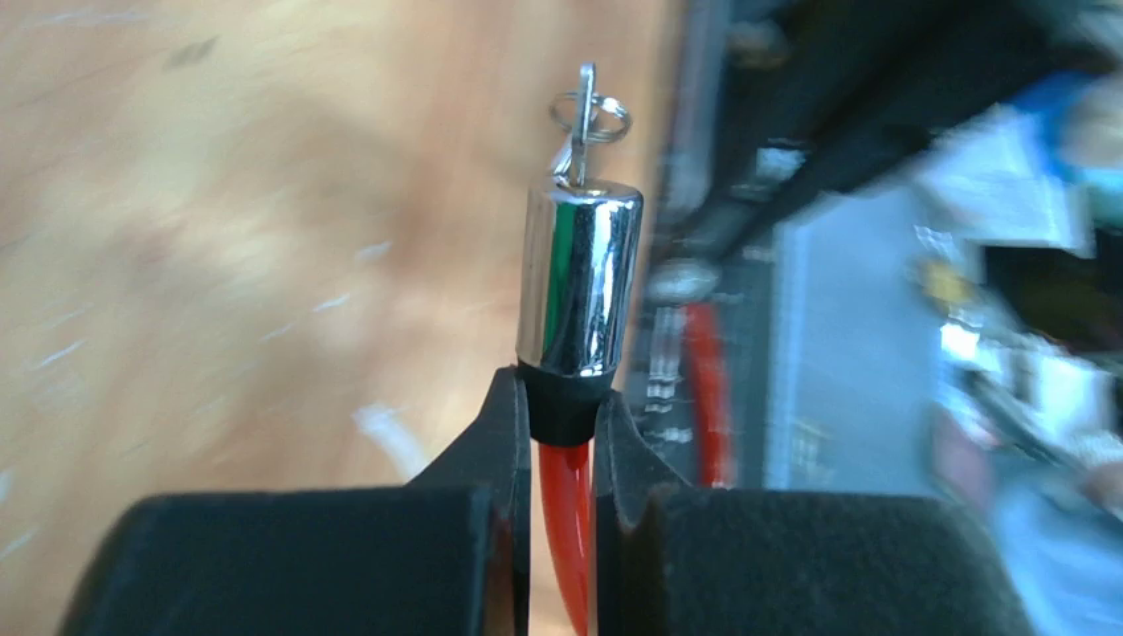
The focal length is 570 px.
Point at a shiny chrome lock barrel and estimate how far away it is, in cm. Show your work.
Position in the image: (583, 208)
Endpoints: (525, 250), (634, 261)
Apparent size = √((634 - 525)² + (261 - 250)²) = 110 px
True size ≈ 2.3 cm
Distance from the camera = focal length × true size / apparent size = 570 × 2.3 / 110 = 11.9 cm
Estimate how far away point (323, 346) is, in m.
0.20
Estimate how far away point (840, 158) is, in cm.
16.9
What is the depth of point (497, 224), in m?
0.25
